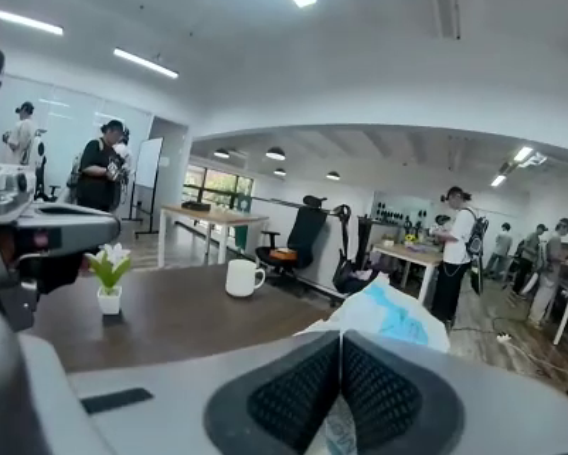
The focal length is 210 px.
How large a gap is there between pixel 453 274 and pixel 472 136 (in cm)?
152.5

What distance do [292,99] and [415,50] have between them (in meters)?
1.882

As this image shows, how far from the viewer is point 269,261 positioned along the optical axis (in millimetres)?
2281

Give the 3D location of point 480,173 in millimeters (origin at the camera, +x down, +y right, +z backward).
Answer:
(-1443, 4911, -3840)

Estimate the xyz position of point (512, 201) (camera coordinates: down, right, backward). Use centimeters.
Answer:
(-66.7, 553.4, -332.3)

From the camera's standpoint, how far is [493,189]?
3.642 metres

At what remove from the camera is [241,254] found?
3620 millimetres

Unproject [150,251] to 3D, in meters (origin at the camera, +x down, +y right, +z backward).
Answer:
(0.362, -2.083, -3.257)

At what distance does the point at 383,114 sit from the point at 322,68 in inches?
51.57

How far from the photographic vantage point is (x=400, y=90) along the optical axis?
194.5 cm

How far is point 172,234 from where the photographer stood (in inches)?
174.78

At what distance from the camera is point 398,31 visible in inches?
73.69

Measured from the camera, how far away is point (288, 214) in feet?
9.450

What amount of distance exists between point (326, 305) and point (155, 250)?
2.768 meters

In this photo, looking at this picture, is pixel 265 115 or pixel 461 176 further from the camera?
pixel 461 176

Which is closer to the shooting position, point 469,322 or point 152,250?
point 469,322

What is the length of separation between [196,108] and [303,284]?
4.908m

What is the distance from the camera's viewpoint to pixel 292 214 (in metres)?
2.831

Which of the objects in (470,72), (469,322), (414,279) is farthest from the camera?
(414,279)

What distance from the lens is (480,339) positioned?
1515 millimetres

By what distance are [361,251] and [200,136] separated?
460.3cm

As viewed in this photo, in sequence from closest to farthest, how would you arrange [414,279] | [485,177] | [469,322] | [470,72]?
[470,72] < [469,322] < [414,279] < [485,177]

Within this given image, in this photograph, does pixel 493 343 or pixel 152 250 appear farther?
pixel 152 250
